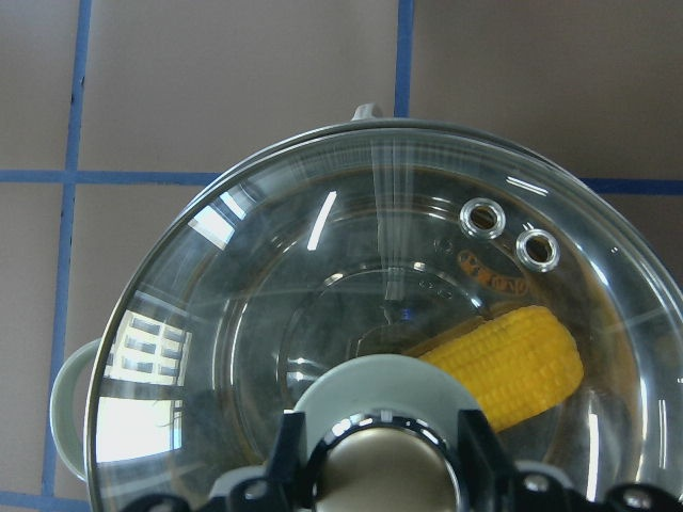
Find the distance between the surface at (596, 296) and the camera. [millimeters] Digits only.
211

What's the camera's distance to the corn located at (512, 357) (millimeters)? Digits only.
230

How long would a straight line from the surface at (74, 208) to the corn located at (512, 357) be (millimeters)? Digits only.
322

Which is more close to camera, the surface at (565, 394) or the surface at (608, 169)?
surface at (565, 394)

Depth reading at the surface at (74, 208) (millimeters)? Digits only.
366

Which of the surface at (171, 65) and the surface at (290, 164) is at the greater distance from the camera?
surface at (171, 65)

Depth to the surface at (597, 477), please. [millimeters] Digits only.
209

